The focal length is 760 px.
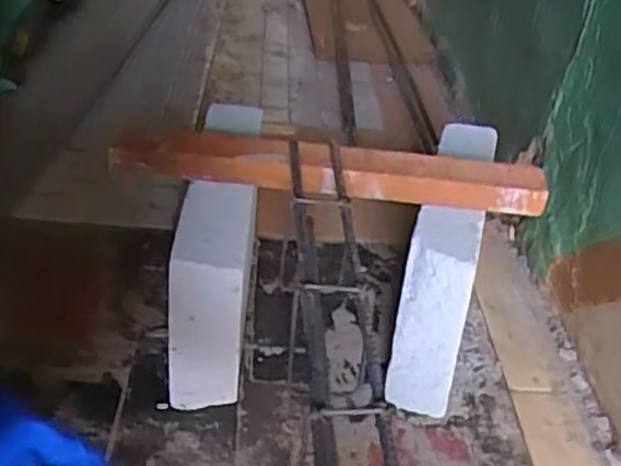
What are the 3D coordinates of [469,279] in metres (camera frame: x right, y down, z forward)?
(0.174, 0.051, 0.826)

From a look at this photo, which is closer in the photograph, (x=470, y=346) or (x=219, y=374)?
(x=219, y=374)

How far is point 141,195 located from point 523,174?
2.196 feet

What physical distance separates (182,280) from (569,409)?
1.661 feet

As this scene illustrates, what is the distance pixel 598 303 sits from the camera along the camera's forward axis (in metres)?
0.97

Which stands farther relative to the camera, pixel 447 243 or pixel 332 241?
pixel 332 241

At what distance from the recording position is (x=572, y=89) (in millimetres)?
1069

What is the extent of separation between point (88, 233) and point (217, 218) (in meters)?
0.45

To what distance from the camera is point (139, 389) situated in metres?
0.91

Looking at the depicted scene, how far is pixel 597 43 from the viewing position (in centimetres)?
99.9

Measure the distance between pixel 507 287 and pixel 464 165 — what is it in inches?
11.11

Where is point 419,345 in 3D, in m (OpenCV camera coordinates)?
(0.125, 0.129, 0.869)

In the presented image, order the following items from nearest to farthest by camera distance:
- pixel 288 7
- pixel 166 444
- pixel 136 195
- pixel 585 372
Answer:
pixel 166 444, pixel 585 372, pixel 136 195, pixel 288 7

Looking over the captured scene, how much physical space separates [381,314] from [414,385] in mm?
176

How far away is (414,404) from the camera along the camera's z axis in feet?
2.96

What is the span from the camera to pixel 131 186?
4.448 feet

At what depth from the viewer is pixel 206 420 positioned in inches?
34.12

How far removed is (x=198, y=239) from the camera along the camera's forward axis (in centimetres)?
80.3

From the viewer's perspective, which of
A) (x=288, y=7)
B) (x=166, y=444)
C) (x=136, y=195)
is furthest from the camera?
(x=288, y=7)

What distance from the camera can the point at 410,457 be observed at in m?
0.85

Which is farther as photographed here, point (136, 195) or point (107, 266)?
point (136, 195)

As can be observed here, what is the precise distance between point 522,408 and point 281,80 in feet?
3.56

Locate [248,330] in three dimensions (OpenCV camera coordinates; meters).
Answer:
(-0.086, 0.136, 1.054)
